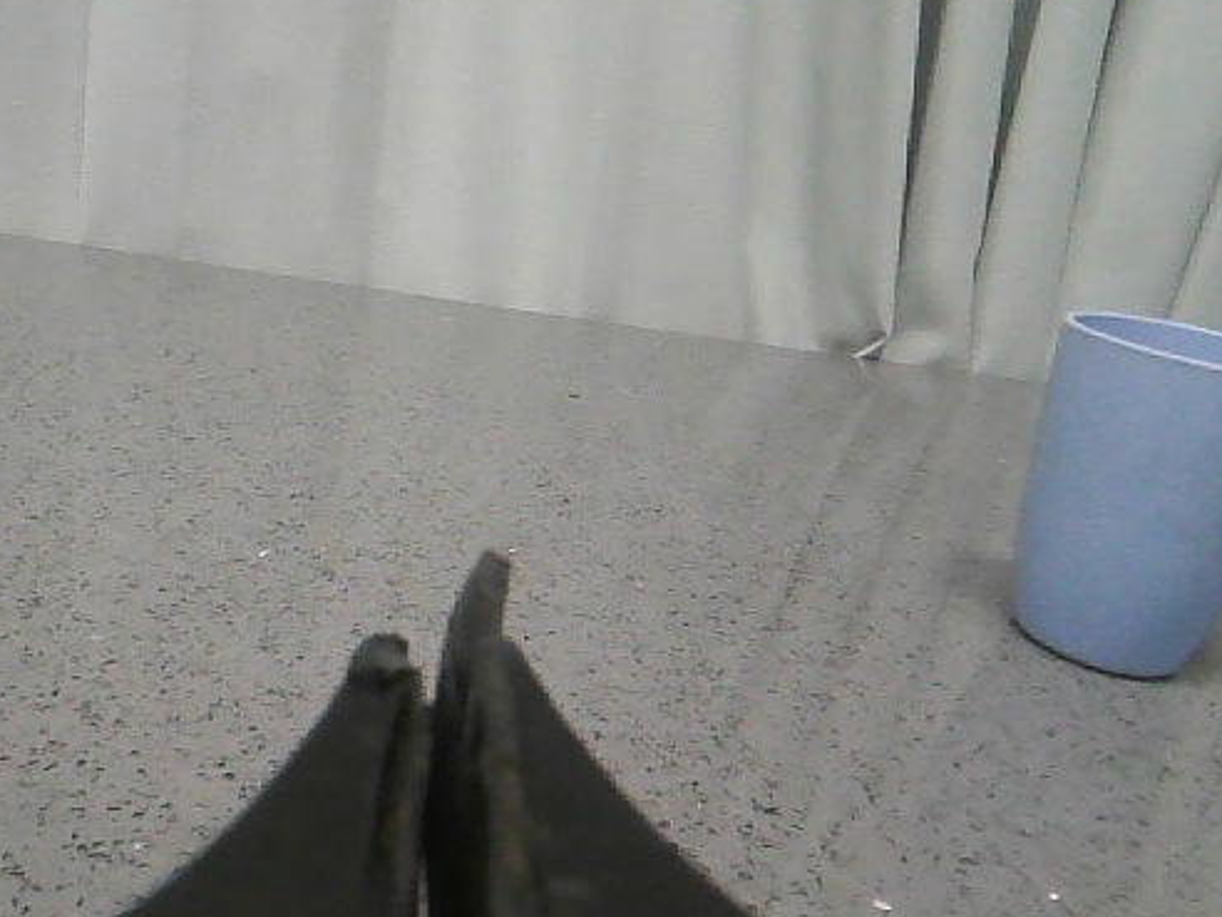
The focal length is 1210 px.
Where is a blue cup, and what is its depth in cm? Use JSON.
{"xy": [1138, 495], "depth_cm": 37.1}
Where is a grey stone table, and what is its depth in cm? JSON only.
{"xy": [155, 605], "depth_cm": 34.7}
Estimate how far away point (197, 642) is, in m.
0.33
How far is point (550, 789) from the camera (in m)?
0.09
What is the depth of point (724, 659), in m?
0.37
